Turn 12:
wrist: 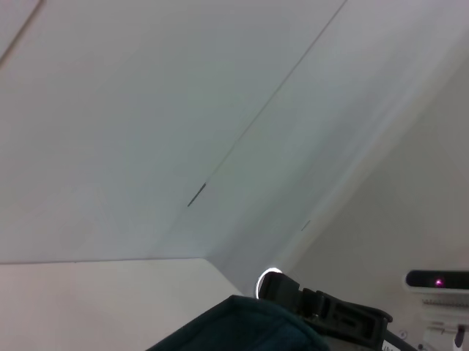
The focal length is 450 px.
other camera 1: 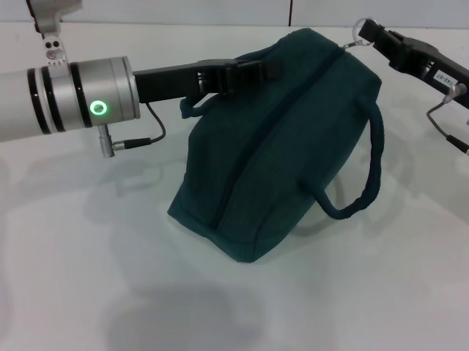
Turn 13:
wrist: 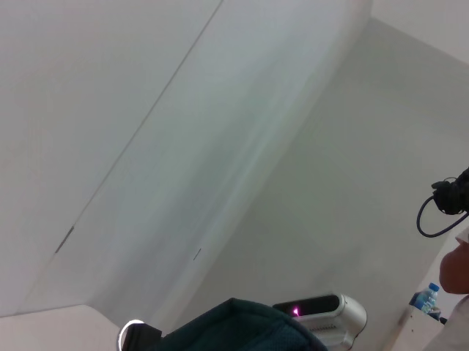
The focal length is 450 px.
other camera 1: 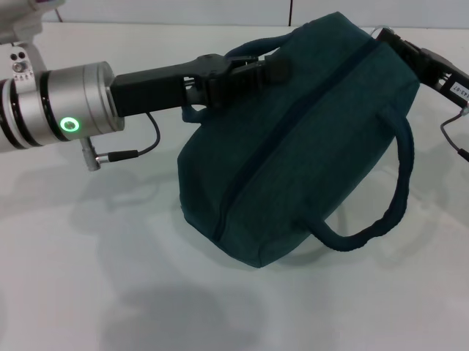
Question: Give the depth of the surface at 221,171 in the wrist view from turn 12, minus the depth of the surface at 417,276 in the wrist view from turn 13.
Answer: -39.8 in

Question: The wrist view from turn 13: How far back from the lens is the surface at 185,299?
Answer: approximately 62.5 in

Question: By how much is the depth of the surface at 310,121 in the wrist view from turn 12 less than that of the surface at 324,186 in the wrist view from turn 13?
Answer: 37.3 in

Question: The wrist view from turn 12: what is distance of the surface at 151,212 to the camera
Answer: approximately 22.7 in

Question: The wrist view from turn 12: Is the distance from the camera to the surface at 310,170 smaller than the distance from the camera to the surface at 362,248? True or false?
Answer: true

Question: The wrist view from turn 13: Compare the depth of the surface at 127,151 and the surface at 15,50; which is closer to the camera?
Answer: the surface at 15,50

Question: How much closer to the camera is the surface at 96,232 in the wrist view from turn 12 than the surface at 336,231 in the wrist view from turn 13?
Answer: 46.7 in

